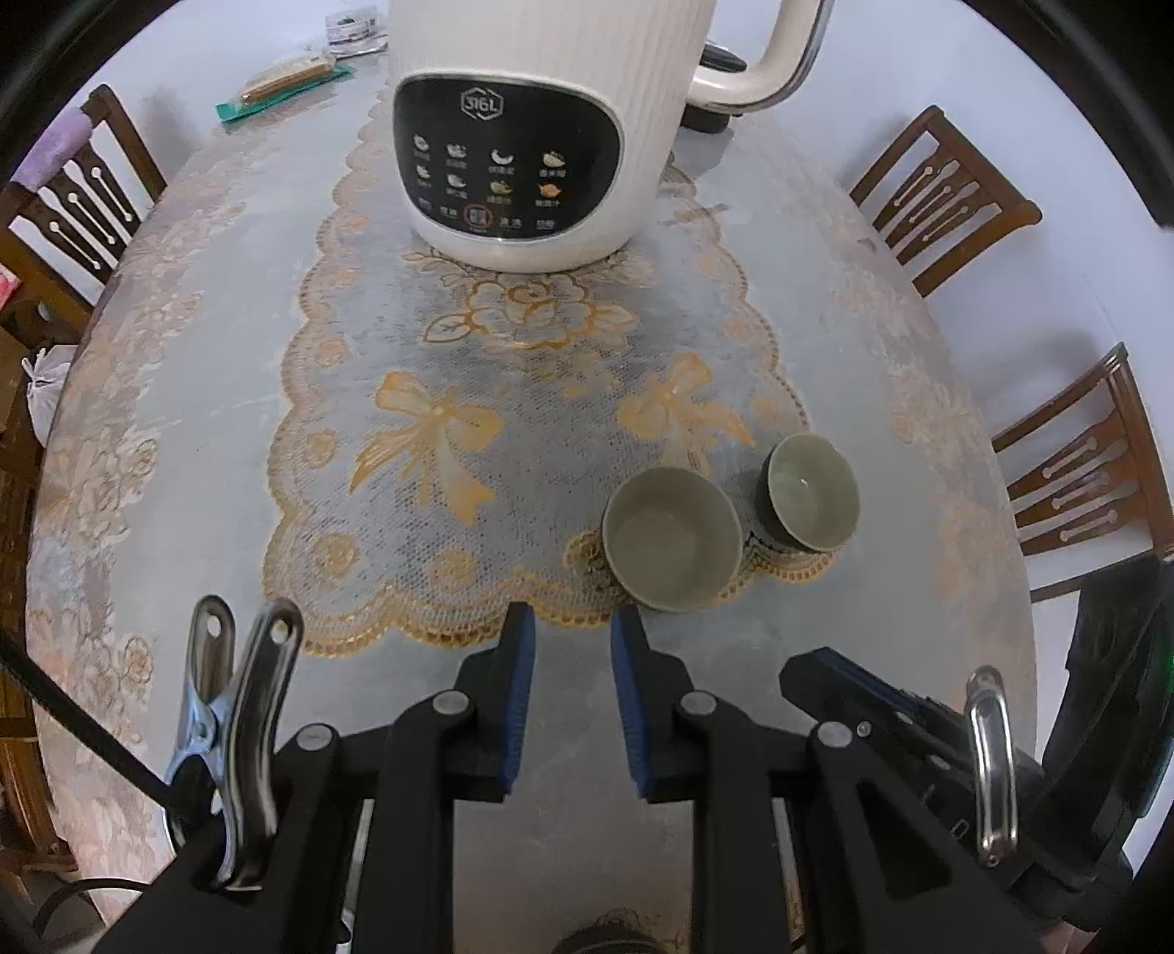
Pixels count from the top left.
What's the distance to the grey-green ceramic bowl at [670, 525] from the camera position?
About 19.2 cm
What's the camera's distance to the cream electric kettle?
About 13.5 cm
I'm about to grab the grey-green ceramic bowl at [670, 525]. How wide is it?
About 5.7 cm
